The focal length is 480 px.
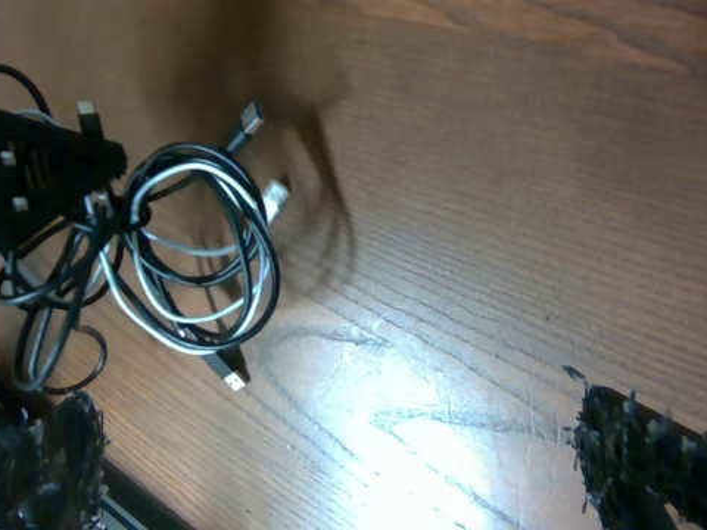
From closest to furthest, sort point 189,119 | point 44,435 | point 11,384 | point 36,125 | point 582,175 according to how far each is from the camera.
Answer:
point 44,435
point 36,125
point 582,175
point 189,119
point 11,384

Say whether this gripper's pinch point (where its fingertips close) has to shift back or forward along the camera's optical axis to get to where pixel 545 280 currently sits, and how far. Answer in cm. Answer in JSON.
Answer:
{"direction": "forward", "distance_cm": 15.5}

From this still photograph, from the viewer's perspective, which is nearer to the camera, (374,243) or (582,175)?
(582,175)

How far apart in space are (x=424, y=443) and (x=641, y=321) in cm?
13.1

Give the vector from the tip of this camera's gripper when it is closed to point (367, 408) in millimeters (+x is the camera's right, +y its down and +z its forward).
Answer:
(13, 53, 197)

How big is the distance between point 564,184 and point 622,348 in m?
0.085

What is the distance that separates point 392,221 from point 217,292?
13.6 cm

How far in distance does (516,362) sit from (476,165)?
107 mm

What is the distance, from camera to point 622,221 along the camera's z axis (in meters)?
0.234

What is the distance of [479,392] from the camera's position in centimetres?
26.5

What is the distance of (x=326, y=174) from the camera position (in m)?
0.295

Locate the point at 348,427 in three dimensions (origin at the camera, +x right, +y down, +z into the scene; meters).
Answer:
(-0.003, 0.101, 0.298)

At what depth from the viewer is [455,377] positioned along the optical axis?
270mm

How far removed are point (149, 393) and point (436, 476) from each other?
0.225 metres

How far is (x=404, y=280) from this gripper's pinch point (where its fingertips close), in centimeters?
18.9

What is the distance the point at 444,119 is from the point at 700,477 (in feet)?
0.741

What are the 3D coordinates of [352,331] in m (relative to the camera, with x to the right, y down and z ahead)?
(-0.001, 0.041, 0.293)

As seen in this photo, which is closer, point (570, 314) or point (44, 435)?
point (44, 435)

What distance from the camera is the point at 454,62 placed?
261mm

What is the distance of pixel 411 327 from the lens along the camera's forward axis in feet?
0.914

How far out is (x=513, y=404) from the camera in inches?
10.19

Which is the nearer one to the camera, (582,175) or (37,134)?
(37,134)

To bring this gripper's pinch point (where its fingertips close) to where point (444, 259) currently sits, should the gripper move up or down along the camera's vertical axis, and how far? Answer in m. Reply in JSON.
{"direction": "up", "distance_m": 0.037}

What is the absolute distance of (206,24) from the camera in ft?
1.062

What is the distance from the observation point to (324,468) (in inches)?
12.05

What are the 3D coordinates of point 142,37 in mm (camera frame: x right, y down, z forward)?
(-158, -170, 347)

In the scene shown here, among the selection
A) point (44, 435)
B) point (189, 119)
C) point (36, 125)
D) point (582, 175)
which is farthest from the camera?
point (189, 119)
